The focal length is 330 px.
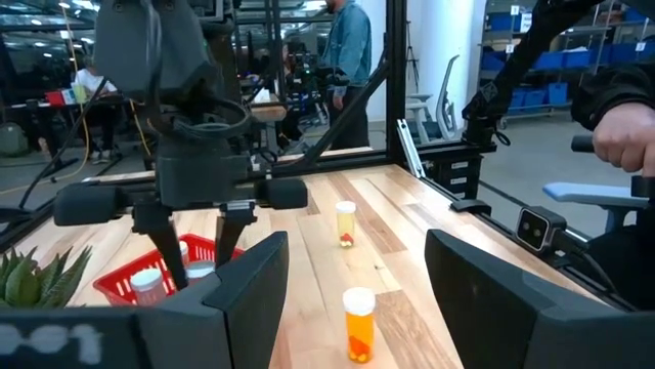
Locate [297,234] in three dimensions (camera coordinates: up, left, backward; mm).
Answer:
(-71, 51, -519)

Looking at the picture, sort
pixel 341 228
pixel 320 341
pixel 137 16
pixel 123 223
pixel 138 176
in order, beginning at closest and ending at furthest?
pixel 137 16
pixel 320 341
pixel 341 228
pixel 123 223
pixel 138 176

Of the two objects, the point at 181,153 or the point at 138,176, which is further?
the point at 138,176

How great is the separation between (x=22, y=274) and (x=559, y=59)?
5413mm

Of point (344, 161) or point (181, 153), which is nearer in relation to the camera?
point (181, 153)

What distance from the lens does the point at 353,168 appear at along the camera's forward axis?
2.742 feet

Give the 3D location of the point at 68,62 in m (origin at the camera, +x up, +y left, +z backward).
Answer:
(1.446, 3.000, -3.751)

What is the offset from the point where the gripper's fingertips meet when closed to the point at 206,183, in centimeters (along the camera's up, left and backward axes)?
(2.2, 9.8, -12.7)

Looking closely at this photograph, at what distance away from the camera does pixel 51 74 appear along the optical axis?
3726 mm

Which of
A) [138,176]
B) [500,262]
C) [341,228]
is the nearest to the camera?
[500,262]

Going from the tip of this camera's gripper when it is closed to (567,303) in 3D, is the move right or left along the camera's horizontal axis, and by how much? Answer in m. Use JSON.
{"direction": "right", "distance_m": 0.032}

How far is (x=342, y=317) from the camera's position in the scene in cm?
34.3

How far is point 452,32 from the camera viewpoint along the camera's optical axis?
3386mm

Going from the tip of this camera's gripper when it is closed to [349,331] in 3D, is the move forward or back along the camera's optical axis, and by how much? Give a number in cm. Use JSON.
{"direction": "forward", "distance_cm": 17.2}

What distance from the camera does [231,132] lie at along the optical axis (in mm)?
232

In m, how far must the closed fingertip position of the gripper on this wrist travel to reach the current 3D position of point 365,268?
0.328

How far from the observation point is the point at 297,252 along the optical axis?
0.469 m

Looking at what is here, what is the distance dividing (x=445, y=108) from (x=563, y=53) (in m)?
2.214

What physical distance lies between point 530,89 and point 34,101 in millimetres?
6034

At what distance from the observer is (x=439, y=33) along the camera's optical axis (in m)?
3.446

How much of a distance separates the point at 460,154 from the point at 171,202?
0.810 metres

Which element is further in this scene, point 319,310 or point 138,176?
point 138,176

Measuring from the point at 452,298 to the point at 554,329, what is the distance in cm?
3.5

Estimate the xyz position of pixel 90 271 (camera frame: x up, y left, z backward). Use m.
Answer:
(-0.112, 0.326, -0.446)

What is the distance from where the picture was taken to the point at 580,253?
39.5 cm

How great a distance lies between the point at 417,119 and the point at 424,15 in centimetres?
113.8

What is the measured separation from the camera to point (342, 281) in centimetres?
39.9
